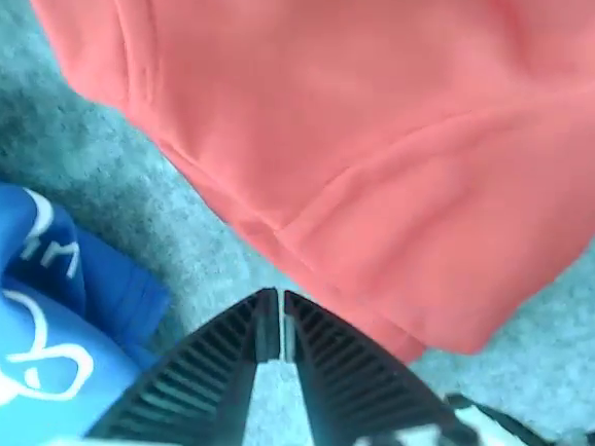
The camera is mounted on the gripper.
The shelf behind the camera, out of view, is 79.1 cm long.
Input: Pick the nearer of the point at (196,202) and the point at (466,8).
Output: The point at (466,8) is closer.
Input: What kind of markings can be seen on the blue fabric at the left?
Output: It has white, curving line markings that look like lettering or a printed design.
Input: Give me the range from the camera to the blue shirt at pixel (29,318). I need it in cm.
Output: It's roughly 11.5 cm from the lens.
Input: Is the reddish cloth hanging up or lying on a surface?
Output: The reddish cloth is lying on a surface.
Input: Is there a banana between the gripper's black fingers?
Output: No, there is no banana between the fingers.
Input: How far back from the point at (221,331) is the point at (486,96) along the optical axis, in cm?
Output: Just about 4.6 cm.
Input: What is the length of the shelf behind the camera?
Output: 79.1 cm
